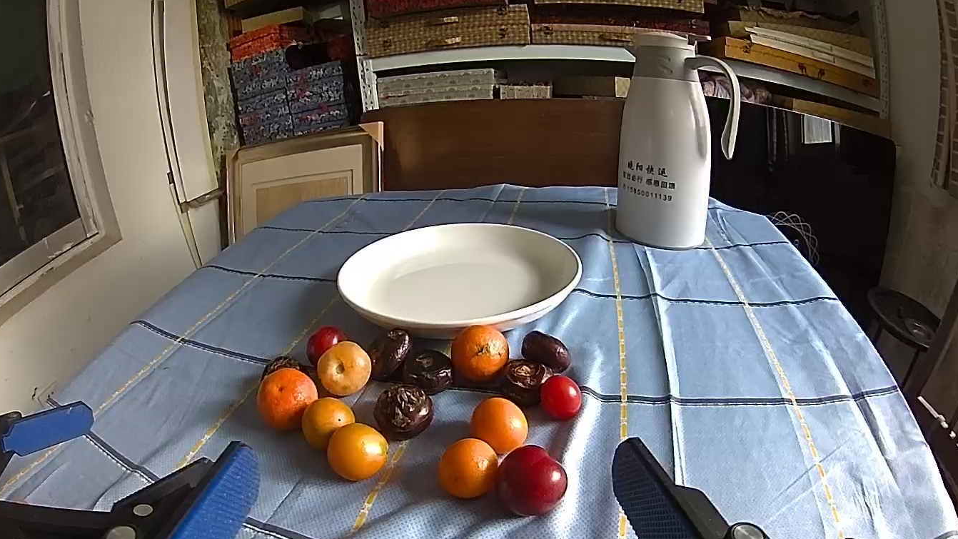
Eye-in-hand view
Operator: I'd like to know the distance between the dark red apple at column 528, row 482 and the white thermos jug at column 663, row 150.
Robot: 476 millimeters
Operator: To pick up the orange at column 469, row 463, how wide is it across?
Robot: 34 millimeters
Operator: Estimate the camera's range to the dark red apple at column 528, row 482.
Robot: 224 millimeters
